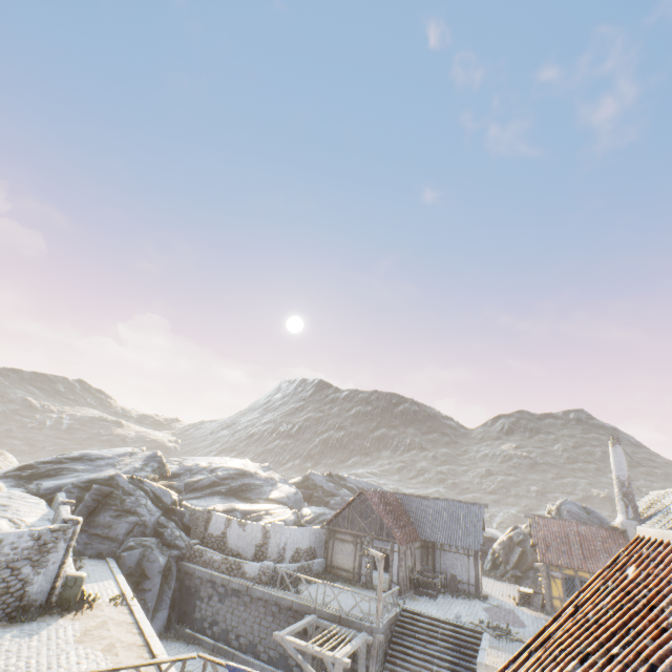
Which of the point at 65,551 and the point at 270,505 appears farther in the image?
the point at 270,505

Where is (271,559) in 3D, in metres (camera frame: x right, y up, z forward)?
(-4.05, -14.01, 21.09)

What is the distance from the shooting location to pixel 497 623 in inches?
754

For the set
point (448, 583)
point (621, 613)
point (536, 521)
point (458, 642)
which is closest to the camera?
point (621, 613)

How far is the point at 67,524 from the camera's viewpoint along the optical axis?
14.3 metres

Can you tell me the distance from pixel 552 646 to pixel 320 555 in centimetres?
2262

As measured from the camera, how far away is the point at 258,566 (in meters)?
20.3

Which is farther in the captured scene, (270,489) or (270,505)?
(270,489)

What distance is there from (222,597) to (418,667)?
452 inches

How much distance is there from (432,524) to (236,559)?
15.1m

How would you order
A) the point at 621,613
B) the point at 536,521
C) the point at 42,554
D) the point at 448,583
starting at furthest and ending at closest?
1. the point at 536,521
2. the point at 448,583
3. the point at 42,554
4. the point at 621,613

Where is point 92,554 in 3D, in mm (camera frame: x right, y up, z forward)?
(-14977, -13489, 20703)

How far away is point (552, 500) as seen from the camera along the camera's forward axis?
74125mm

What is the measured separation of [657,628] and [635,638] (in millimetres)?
325

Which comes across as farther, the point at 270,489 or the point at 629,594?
the point at 270,489

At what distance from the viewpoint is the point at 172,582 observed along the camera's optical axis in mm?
21047

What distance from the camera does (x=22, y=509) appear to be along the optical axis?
1877 cm

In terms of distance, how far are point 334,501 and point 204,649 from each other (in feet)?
75.8

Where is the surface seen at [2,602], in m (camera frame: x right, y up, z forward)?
(-12.00, -9.58, 12.09)

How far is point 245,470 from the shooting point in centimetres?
3778

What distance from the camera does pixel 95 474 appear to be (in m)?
27.5

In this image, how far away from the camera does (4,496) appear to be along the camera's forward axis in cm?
2114

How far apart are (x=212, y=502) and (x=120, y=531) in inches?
385
